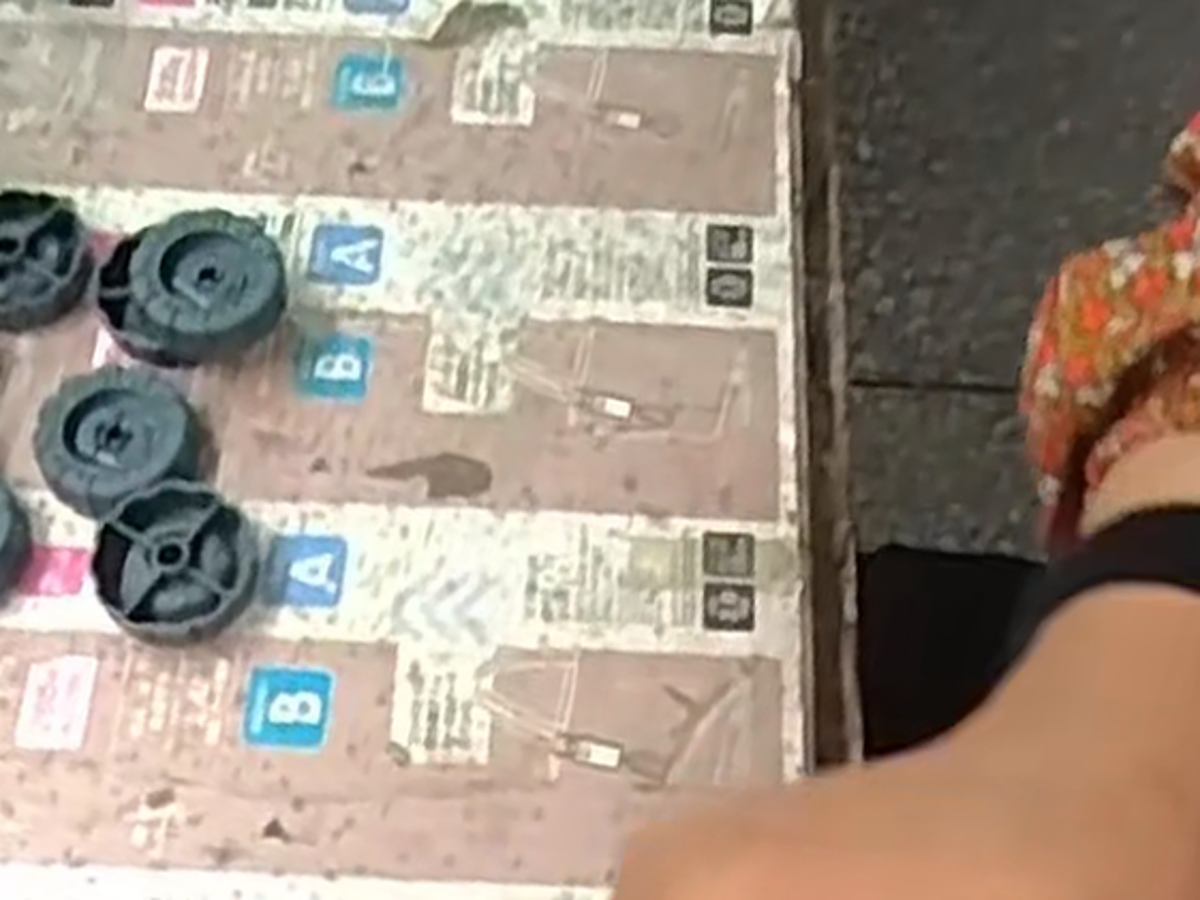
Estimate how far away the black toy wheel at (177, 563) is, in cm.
41.6
